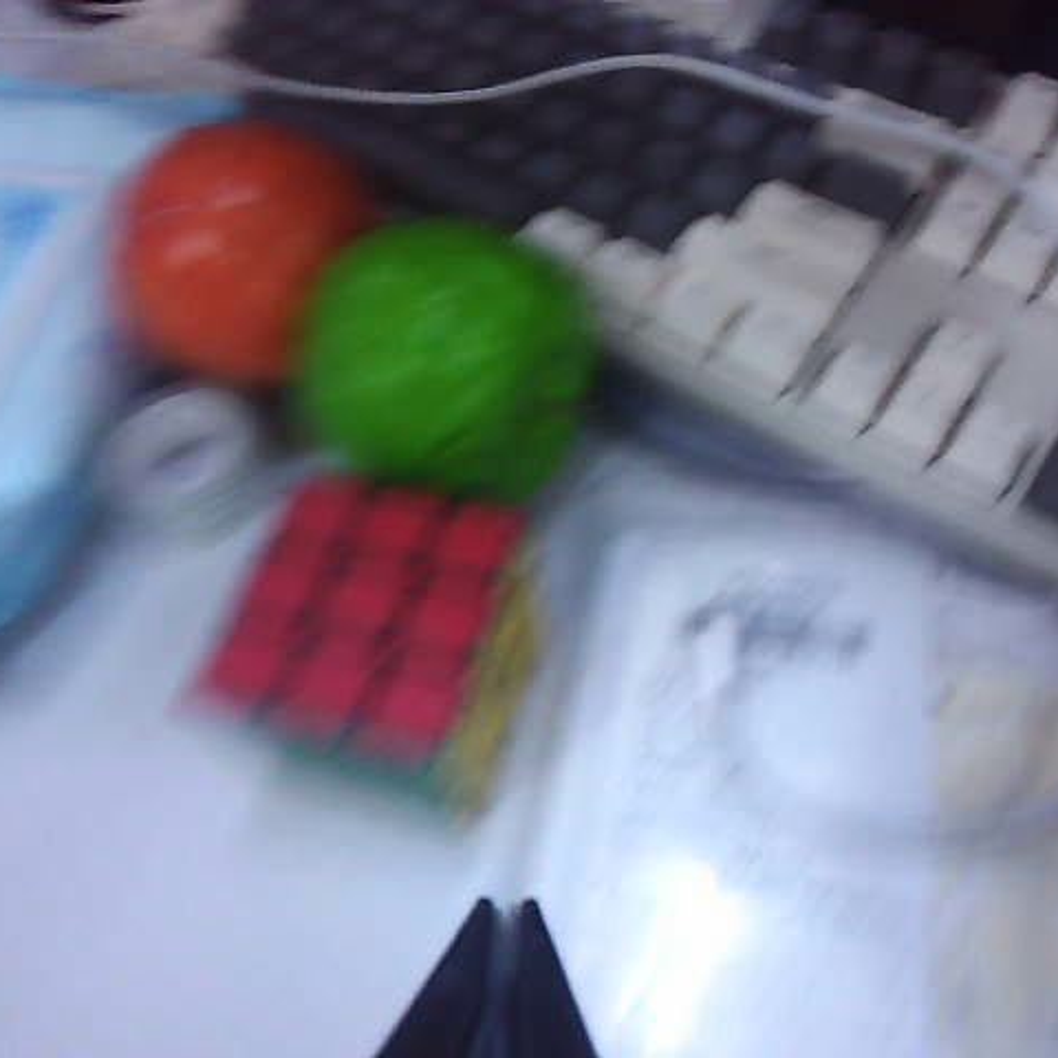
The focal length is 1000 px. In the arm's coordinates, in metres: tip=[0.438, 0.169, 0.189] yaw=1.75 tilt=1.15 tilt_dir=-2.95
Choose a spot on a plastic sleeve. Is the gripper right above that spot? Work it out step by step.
Plastic sleeve: pixel (807, 730)
Where the gripper would land: below the picture
Offset right in the picture: about 0.054 m
Offset up in the picture: about 0.077 m
Picture right, in the arm's axes = (cos(yaw), sin(yaw)) = (cos(1.75), sin(1.75)) = (-0.178, 0.984)
Picture up, in the arm's axes = (-sin(yaw), cos(yaw)) = (-0.984, -0.178)
Move = offset right * picture right + offset up * picture up = 0.054 * (-0.178, 0.984) + 0.077 * (-0.984, -0.178) = (-0.085, 0.039) m
Goal = tip + move = (0.438, 0.169) + (-0.085, 0.039) = (0.353, 0.208) m
Length of the move = sqrt((-0.085)^2 + 0.039^2) = 0.094 m
Lined up (within 0.02 m)? 0.094 >= 0.02, so no
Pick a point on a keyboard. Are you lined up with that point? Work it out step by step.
Keyboard: pixel (918, 331)
Where the gripper would land: below the picture
Offset right in the picture: about 0.089 m
Offset up in the picture: about 0.179 m
Picture right, in the arm's axes = (cos(yaw), sin(yaw)) = (cos(1.75), sin(1.75)) = (-0.178, 0.984)
Picture up, in the arm's axes = (-sin(yaw), cos(yaw)) = (-0.984, -0.178)
Move = offset right * picture right + offset up * picture up = 0.089 * (-0.178, 0.984) + 0.179 * (-0.984, -0.178) = (-0.192, 0.056) m
Goal = tip + move = (0.438, 0.169) + (-0.192, 0.056) = (0.246, 0.225) m
Length of the move = sqrt((-0.192)^2 + 0.056^2) = 0.200 m
Lined up (within 0.02 m)? 0.200 >= 0.02, so no
